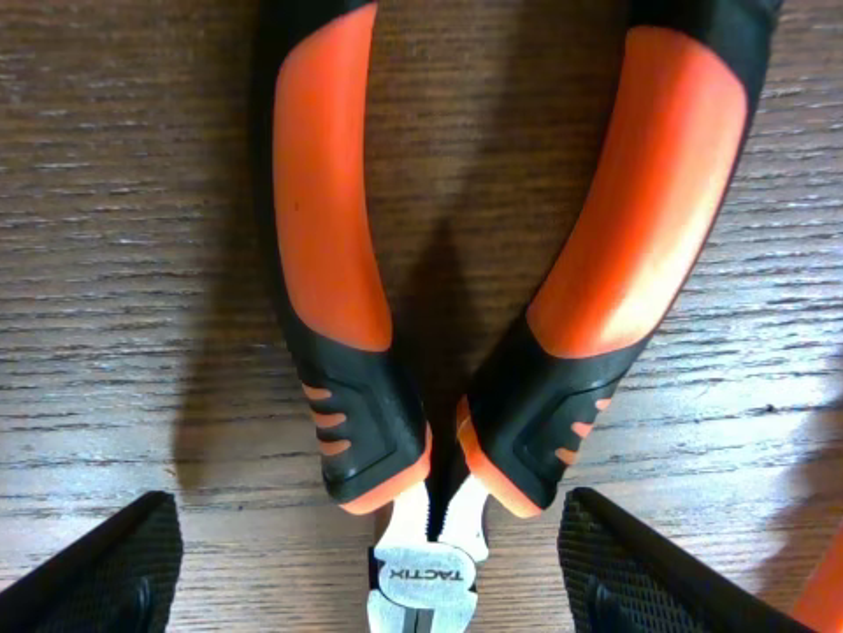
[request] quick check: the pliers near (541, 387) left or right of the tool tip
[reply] right
